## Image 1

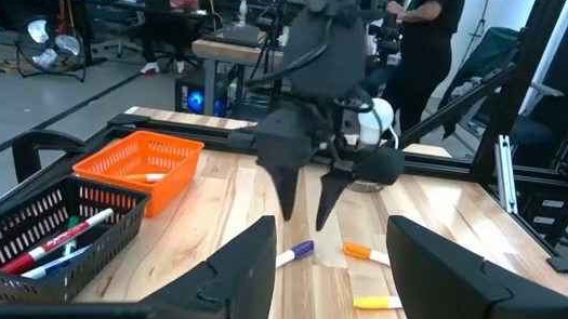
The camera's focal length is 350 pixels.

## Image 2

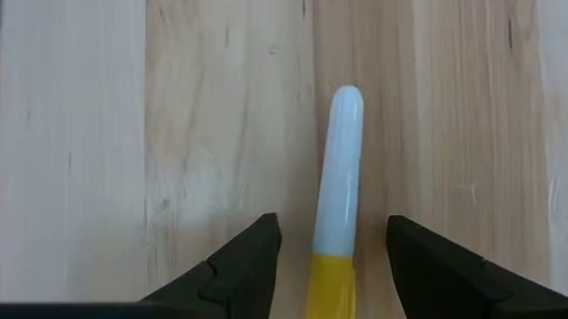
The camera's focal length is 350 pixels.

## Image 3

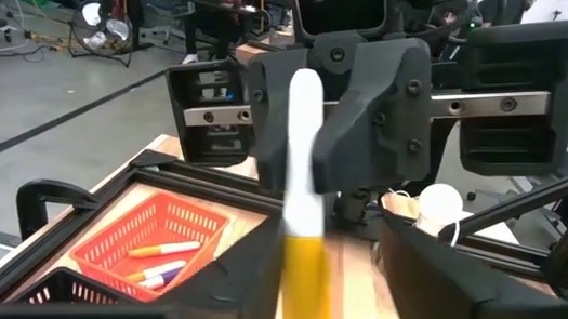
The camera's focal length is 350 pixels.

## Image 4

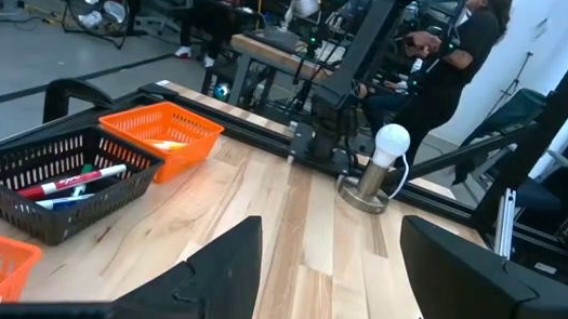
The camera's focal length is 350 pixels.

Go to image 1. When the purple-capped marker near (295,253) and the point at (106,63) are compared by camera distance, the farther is the point at (106,63).
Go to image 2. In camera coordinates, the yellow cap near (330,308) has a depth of 0.10 m.
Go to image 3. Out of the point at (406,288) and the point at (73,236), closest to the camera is the point at (406,288).
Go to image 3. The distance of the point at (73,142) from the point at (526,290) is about 2.66 m.
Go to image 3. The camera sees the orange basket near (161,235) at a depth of 0.49 m.
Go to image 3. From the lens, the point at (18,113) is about 2.53 m away.
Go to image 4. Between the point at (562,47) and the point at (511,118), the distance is 1.90 m.
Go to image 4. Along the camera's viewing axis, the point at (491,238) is 0.67 m out.
